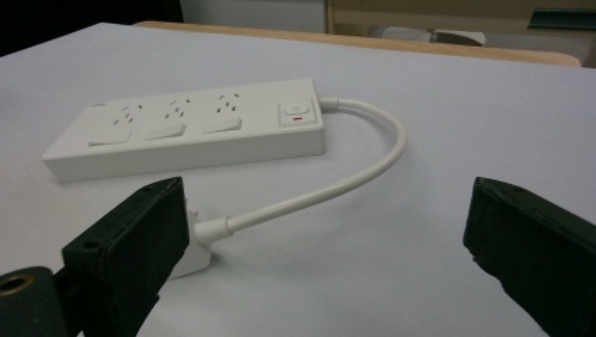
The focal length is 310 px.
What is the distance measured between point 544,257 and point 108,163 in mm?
256

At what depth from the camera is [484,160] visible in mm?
213

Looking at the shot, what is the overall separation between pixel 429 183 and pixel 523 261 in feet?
0.440

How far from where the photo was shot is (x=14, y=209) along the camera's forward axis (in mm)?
220

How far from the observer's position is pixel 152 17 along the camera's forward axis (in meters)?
1.302

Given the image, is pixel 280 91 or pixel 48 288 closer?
pixel 48 288

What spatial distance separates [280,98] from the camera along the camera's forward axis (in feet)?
0.847

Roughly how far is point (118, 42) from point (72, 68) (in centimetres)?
10.4

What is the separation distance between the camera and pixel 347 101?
0.271 metres

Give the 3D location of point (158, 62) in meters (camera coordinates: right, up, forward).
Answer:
(-0.195, 0.148, 0.425)

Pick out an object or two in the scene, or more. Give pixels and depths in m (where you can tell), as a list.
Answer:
- strip (190, 127): 0.238 m
- plug (191, 246)

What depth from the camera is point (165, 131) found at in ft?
0.767

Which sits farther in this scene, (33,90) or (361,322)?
(33,90)

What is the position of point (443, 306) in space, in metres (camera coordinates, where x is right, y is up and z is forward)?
(0.068, -0.064, 0.141)

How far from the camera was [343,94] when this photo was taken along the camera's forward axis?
30.3 cm

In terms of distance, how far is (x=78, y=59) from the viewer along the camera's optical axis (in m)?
0.469

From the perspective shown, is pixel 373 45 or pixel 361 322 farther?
pixel 373 45

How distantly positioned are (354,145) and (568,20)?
130.4 cm
